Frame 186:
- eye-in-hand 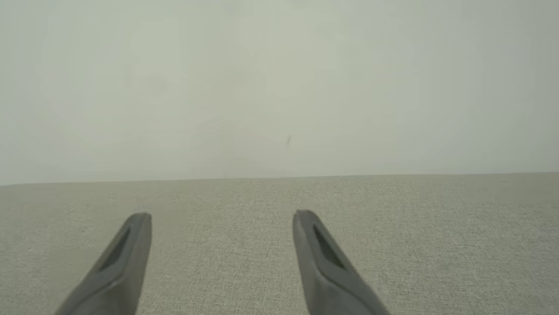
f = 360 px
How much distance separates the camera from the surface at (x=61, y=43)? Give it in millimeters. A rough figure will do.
Maybe 613mm.
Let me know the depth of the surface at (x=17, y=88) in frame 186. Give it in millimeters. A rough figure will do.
The surface at (x=17, y=88) in frame 186 sits about 653mm away.
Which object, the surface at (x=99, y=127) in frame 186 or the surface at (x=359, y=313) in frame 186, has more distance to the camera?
That's the surface at (x=99, y=127) in frame 186.
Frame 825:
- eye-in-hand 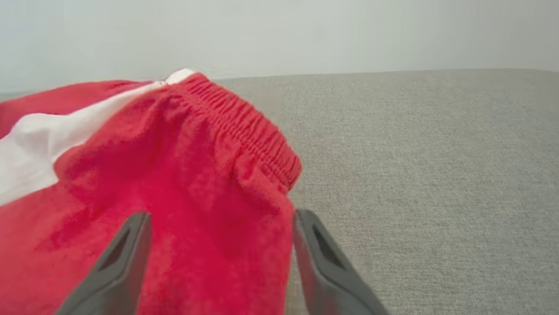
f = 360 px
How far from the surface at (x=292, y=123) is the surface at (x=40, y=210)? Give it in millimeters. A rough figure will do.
Somewhere around 218mm.
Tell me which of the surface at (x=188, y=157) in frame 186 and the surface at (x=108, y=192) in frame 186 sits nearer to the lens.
The closer one is the surface at (x=108, y=192) in frame 186.
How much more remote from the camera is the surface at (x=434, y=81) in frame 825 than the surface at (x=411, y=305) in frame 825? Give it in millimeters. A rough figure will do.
The surface at (x=434, y=81) in frame 825 is 243mm farther back.
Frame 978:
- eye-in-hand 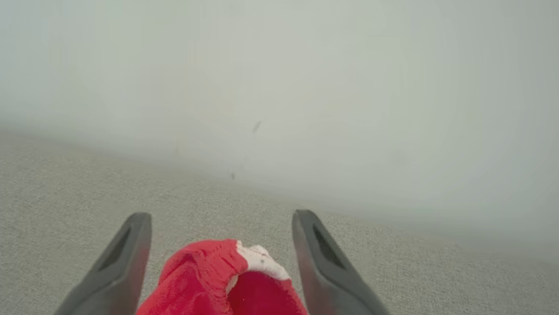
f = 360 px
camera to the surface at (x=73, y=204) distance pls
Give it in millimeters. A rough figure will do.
Close to 325mm.
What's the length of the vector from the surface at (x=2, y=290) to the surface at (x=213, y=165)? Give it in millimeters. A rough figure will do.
Best guess: 320mm.
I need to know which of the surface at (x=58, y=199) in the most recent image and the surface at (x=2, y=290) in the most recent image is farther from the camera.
The more distant is the surface at (x=58, y=199) in the most recent image.
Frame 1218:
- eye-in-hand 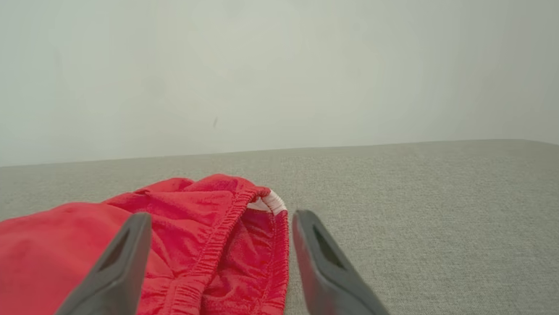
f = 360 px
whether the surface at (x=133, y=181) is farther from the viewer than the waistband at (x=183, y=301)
Yes
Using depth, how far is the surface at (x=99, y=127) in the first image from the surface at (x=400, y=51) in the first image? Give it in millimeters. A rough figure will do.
roughly 530mm
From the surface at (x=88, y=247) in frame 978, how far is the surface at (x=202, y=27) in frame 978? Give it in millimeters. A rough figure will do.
About 279mm.
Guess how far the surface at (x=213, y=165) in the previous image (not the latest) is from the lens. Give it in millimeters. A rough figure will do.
Around 518mm.
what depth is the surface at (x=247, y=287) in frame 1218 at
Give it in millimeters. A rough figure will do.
Roughly 217mm from the viewpoint.
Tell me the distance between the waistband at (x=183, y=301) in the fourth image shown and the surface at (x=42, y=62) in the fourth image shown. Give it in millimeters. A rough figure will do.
Straight line: 636mm.
